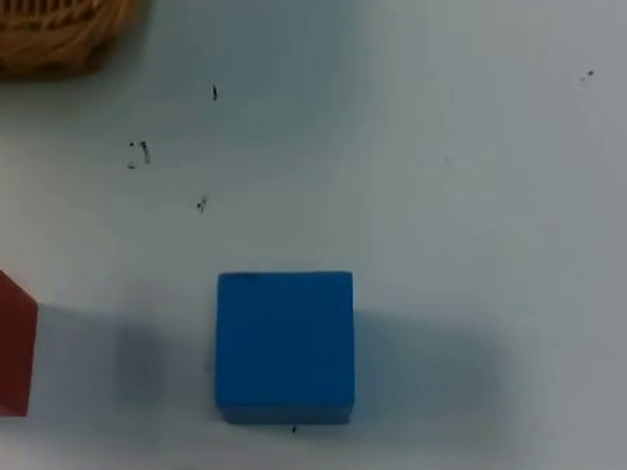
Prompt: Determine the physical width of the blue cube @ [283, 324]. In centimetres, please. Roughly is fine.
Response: Looks like 5 centimetres.

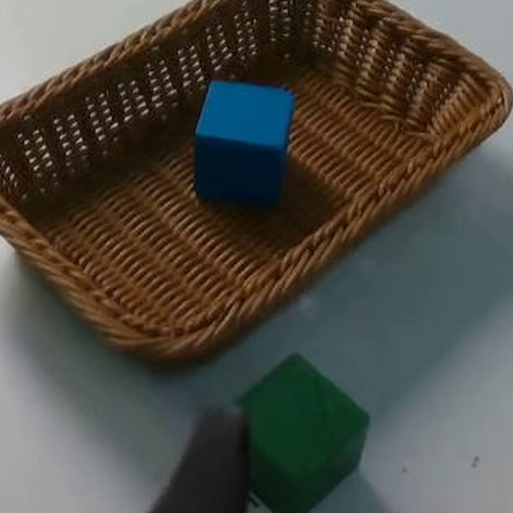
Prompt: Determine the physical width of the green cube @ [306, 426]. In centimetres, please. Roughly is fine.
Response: Looks like 6 centimetres.

